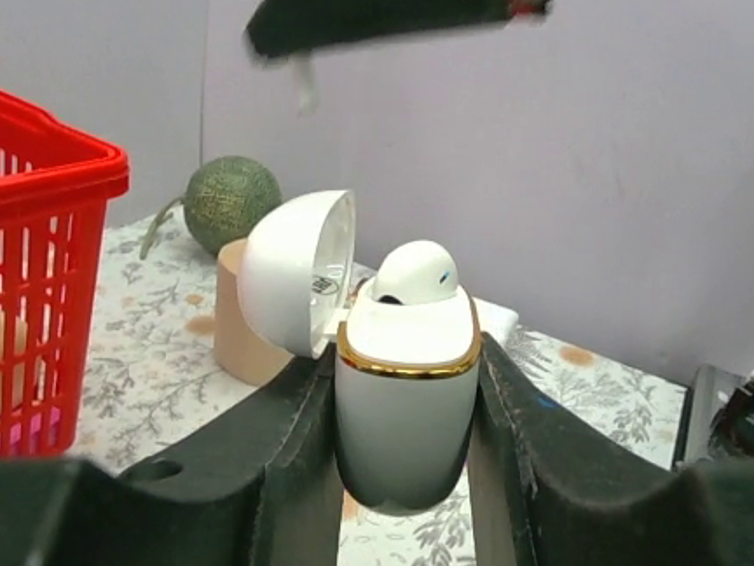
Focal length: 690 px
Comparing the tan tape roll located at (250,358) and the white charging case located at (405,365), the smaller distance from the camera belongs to the white charging case.
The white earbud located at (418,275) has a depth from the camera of 12.6 cm.
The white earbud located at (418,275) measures 1.5 cm across.
